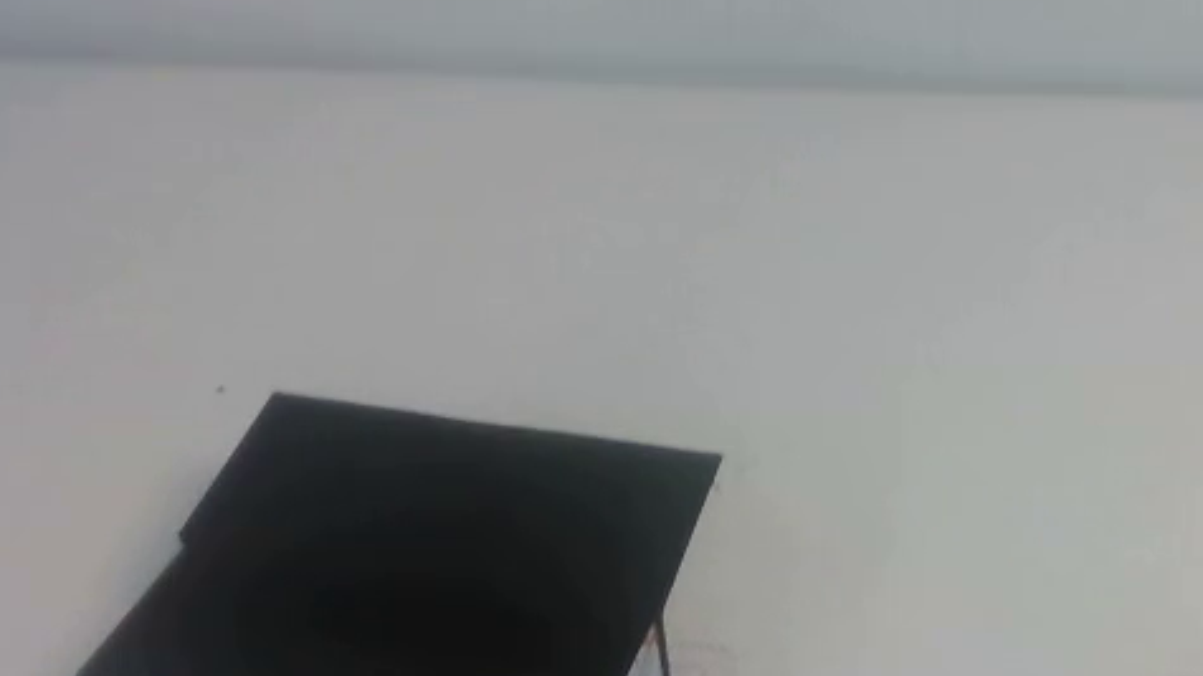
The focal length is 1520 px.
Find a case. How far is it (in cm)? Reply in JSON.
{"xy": [409, 578], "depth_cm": 48.3}
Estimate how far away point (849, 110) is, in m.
0.786
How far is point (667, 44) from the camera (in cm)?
78.5
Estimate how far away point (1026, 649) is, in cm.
50.7
